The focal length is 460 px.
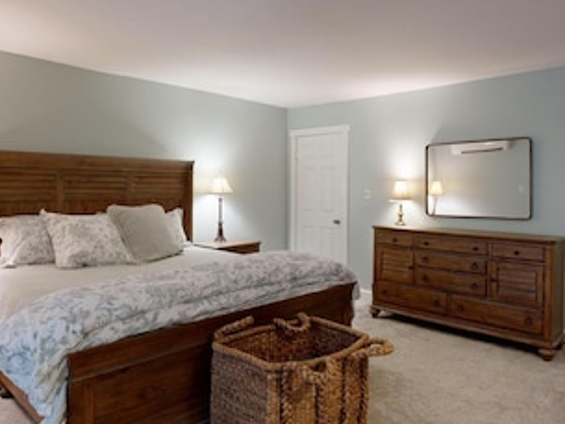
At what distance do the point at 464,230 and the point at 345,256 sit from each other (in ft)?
4.90

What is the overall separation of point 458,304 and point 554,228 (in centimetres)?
104

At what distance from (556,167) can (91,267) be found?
378 centimetres

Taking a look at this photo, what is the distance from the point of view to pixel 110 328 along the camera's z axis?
82.2 inches

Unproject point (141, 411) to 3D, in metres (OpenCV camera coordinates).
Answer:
(-0.66, 0.93, 2.22)

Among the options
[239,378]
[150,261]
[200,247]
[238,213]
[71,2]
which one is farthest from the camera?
[238,213]

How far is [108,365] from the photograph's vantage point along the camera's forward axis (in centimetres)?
206

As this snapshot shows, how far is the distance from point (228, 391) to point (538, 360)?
2.61m

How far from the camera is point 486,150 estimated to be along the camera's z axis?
4264mm

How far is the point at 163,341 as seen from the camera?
2.26m

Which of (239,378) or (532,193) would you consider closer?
(239,378)

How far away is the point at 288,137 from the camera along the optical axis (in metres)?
5.95

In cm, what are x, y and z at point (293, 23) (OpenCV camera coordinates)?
(7, -121, 289)

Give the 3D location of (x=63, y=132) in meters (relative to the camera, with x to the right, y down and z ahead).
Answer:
(-1.88, -0.70, 3.97)

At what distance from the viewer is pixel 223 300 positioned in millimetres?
2547

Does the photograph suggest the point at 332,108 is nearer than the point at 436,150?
No

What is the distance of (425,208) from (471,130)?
35.1 inches

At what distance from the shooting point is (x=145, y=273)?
9.01 ft

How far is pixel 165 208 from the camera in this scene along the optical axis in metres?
4.61

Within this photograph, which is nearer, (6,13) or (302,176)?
(6,13)

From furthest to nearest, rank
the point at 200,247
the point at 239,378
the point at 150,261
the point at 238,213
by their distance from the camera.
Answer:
the point at 238,213 → the point at 200,247 → the point at 150,261 → the point at 239,378

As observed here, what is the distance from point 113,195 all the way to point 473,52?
324cm

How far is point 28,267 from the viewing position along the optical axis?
3.23m
